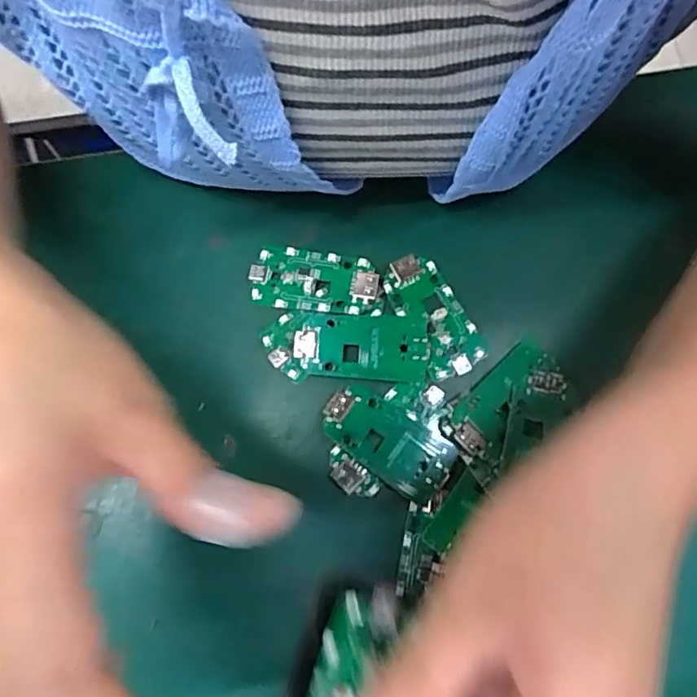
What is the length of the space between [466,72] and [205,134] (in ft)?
0.32

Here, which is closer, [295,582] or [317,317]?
[295,582]

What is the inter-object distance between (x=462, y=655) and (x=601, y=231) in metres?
0.24

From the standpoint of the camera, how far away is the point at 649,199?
29.7 centimetres

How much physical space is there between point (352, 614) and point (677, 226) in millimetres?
248

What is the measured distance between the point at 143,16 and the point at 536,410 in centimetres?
21.3

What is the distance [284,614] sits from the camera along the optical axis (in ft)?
0.78

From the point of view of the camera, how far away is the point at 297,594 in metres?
0.24

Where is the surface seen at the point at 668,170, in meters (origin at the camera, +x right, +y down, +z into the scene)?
(0.175, -0.097, 0.299)

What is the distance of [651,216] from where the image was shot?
0.957 feet

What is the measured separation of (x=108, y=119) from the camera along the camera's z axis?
0.762 feet

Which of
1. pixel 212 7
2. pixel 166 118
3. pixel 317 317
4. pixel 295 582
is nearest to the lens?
pixel 212 7

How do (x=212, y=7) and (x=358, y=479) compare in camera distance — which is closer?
(x=212, y=7)

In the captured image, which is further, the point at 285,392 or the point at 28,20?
the point at 285,392

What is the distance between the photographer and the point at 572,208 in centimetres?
31.1

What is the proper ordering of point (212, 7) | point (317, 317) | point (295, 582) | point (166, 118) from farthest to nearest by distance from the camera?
1. point (317, 317)
2. point (295, 582)
3. point (166, 118)
4. point (212, 7)

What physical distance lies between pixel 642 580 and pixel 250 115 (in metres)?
0.19

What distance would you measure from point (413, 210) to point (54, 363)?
0.20m

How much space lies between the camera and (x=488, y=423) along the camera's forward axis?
0.25 meters

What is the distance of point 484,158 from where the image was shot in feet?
0.71

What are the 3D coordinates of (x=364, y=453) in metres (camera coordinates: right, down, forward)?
(0.007, 0.049, 0.255)

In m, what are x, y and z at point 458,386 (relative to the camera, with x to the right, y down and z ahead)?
(0.052, 0.018, 0.259)

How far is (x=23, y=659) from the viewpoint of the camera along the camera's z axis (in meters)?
0.12
